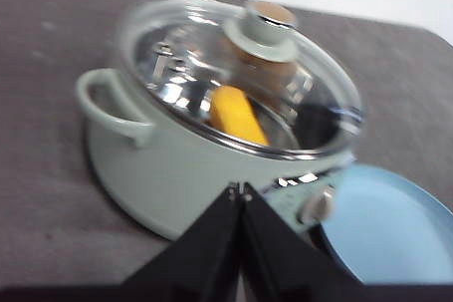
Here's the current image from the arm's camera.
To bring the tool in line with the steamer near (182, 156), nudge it left.
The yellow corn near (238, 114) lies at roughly 457 mm from the camera.
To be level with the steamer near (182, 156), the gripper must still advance 183 mm.
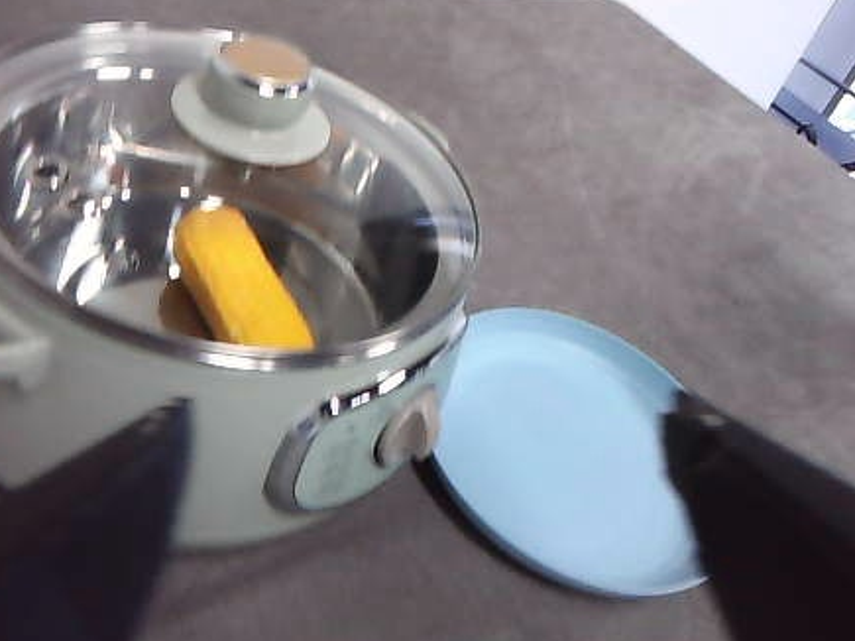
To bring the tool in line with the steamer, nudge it left.
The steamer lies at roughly 481 mm from the camera.
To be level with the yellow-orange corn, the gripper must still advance 300 mm.
